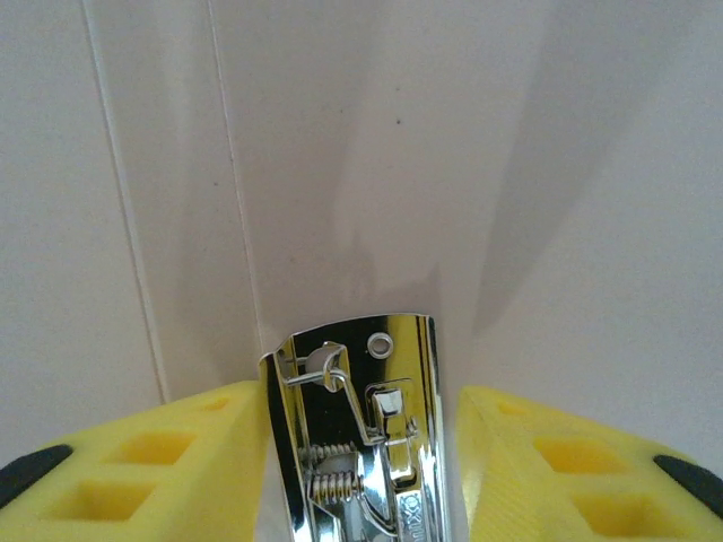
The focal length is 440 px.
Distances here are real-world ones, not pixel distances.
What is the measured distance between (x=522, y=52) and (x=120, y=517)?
0.353 feet

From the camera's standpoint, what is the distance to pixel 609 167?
3.85 inches

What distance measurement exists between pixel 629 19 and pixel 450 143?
4.8 cm

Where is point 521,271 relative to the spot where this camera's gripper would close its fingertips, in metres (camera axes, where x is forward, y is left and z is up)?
(0.002, -0.035, 0.029)

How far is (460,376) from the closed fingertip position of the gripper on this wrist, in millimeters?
22

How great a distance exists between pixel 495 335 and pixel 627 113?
0.188ft

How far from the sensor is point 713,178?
104 millimetres

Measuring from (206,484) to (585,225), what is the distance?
0.091m

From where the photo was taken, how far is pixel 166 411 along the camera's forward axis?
7.7 cm

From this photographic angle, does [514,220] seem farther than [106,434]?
Yes

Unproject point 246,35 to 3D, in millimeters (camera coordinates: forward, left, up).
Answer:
(80, 21, 43)

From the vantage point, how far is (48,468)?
60 millimetres

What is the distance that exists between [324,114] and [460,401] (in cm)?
6.5

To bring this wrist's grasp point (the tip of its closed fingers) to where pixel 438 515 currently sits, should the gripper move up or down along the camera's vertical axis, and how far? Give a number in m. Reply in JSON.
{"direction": "down", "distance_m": 0.026}

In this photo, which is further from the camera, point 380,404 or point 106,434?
point 380,404

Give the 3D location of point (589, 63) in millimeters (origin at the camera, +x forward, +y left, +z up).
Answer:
(93, -49, 44)

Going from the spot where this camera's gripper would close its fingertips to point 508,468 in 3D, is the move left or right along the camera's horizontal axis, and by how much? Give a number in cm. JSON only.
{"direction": "right", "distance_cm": 2.1}

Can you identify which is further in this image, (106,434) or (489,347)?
(489,347)

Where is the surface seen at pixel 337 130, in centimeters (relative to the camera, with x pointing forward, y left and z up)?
(8.6, 0.4, 2.7)

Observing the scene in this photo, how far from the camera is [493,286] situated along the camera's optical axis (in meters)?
0.096

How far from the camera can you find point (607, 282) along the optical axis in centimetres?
10.2

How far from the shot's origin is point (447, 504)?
100mm

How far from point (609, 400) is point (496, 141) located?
0.069 metres

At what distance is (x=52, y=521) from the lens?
0.167 feet

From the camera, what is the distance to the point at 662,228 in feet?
0.338
